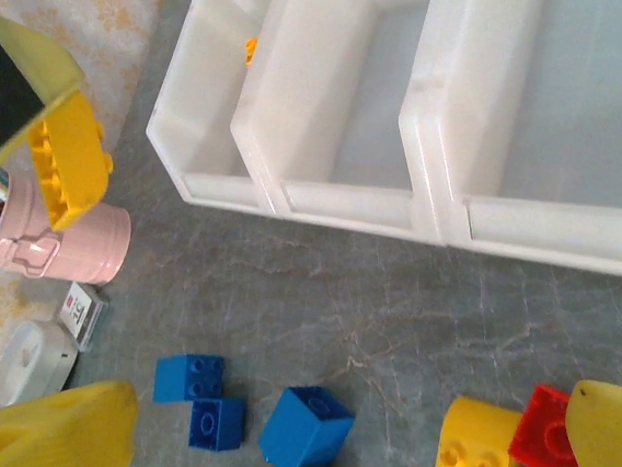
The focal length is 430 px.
**Question:** If you rotated the image a full 360 degrees, which side of the blue lego @ (x=309, y=424) would the red lego @ (x=540, y=446) be on, right or left?
[1] left
[2] right
**Answer:** [2] right

**Question:** Would a left-to-right scan of this photo reach the red lego @ (x=540, y=446) before the blue lego @ (x=309, y=424)?
[1] yes
[2] no
**Answer:** [2] no

